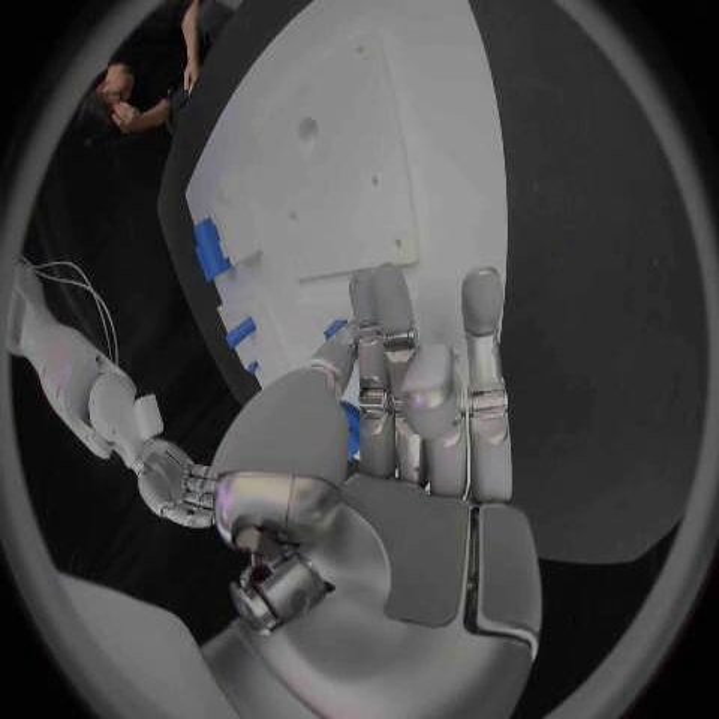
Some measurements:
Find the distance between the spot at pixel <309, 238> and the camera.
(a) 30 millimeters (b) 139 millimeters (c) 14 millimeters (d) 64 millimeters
b
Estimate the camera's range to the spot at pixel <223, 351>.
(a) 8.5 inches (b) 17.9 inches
b
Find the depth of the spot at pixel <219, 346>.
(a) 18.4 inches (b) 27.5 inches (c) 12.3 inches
a
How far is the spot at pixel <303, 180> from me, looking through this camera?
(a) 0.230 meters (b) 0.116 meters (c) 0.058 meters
b
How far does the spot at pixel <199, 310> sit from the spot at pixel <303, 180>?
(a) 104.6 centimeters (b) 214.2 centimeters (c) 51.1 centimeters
c
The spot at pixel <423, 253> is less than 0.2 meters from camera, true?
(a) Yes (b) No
a
